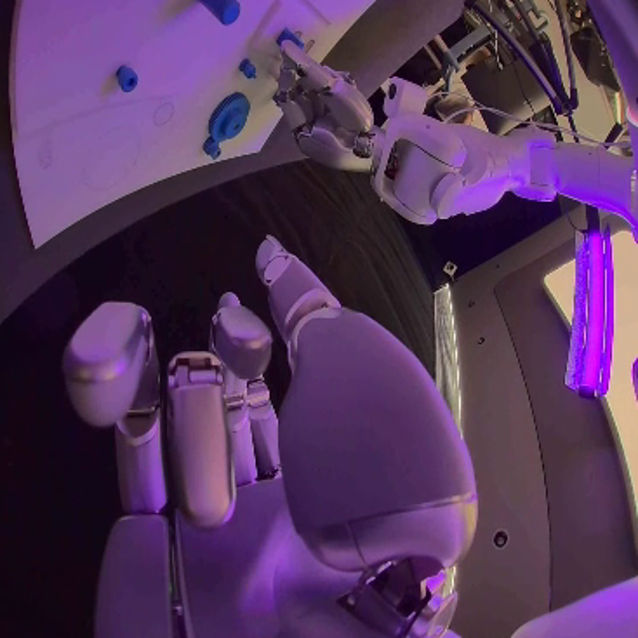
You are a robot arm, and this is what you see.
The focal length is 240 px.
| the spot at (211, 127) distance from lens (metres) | 0.23 |
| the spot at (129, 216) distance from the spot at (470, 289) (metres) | 2.78 |
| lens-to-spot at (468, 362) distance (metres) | 1.68 |
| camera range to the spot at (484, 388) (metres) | 1.43 |
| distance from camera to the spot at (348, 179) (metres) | 1.85 |
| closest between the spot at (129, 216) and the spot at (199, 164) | spot at (129, 216) |
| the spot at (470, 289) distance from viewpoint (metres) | 2.27 |
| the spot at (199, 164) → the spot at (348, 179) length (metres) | 1.80 |
